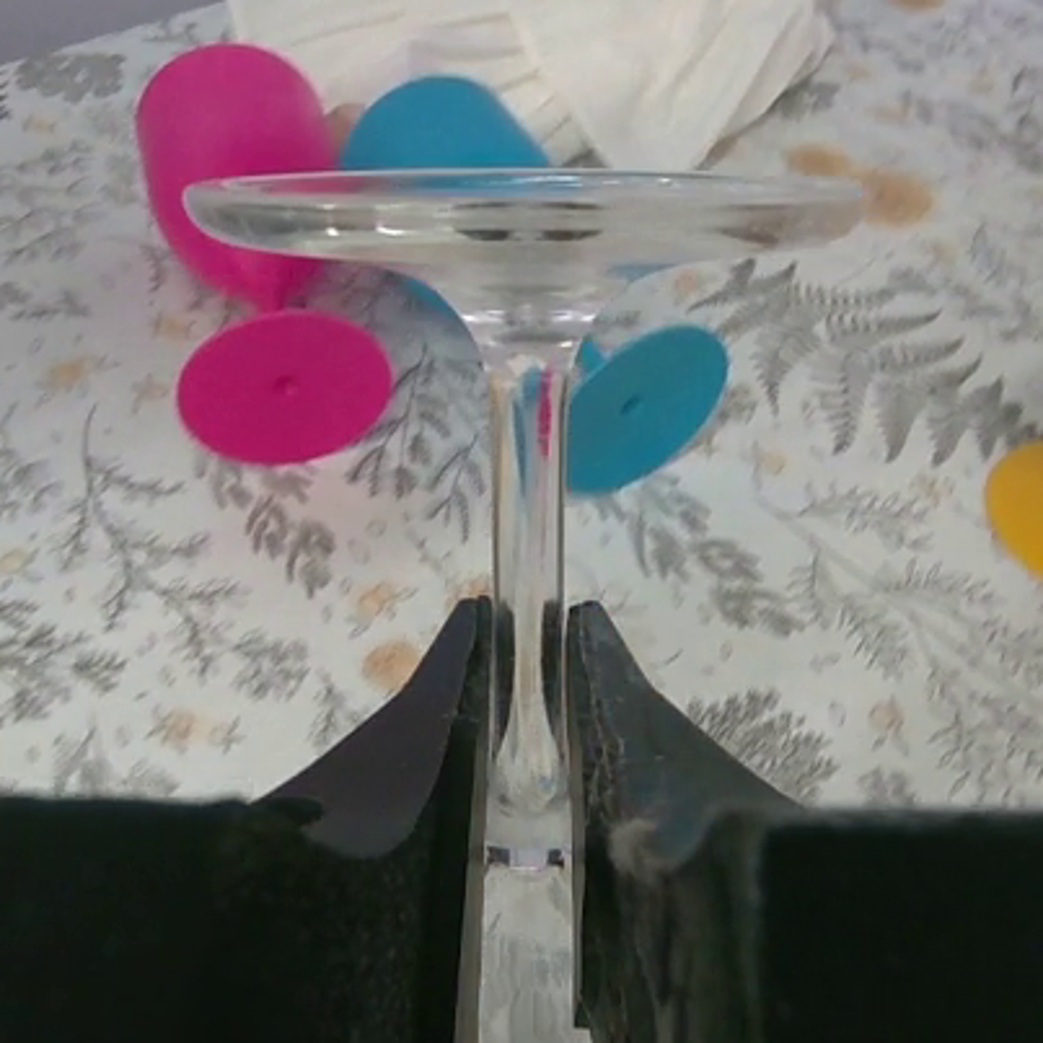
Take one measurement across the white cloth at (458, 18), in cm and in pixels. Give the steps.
Real size ≈ 31.5 cm
Opposite edges: (231, 18), (821, 18)
Size in pixels = 821 - 231 = 590 px
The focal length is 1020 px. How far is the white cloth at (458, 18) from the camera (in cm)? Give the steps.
Distance from the camera = focal length * real size / size in pixels = 1020 * 31.5 / 590 = 54.5 cm
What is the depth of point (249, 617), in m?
0.34
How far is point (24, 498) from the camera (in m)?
0.37
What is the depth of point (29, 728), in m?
0.32
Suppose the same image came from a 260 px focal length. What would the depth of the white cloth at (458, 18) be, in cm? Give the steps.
Distance from the camera = focal length * real size / size in pixels = 260 * 31.5 / 590 = 13.9 cm
